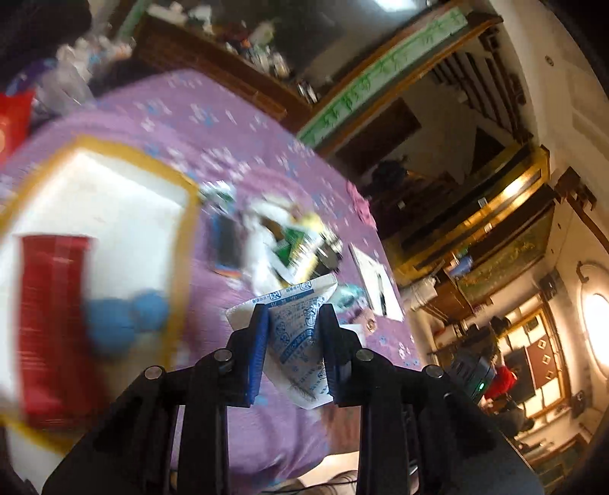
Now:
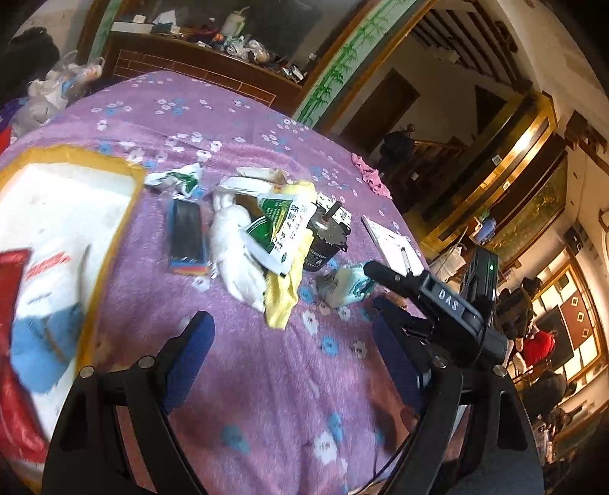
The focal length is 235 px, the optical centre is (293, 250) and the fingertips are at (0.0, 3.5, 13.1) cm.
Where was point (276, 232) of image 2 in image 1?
[292, 253]
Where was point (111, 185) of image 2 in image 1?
[164, 191]
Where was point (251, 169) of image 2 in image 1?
[272, 195]
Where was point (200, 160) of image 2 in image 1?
[232, 179]
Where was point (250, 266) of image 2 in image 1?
[272, 276]
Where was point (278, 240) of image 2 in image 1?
[293, 260]
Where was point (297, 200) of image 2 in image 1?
[310, 232]
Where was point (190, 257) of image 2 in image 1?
[230, 263]
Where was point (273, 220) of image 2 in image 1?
[292, 245]
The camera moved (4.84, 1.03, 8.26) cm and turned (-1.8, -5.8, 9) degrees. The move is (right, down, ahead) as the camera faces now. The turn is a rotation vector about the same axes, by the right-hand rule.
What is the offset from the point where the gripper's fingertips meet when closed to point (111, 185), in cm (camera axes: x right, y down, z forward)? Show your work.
Match in image 1: (164, 191)
Lens distortion: too large to triangulate
Depth by eye ≈ 18.6 cm
Right of the camera ≈ -19.1 cm
Down from the camera ≈ -6.8 cm
Offset = (right, down, depth) − fingertips = (-19.1, -6.8, 18.6) − (0.0, 3.5, 13.1) = (-19.1, -10.3, 5.5) cm
Would closing now pinch that exact spot? no
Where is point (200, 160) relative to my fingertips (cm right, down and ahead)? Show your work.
Match in image 1: (232, 179)
Lens distortion: too large to triangulate
Depth by eye ≈ 30.0 cm
Right of the camera ≈ -13.2 cm
Down from the camera ≈ -12.8 cm
Offset = (right, down, depth) − fingertips = (-13.2, -12.8, 30.0) − (0.0, 3.5, 13.1) = (-13.2, -16.3, 16.9) cm
Would closing now pinch that exact spot? no
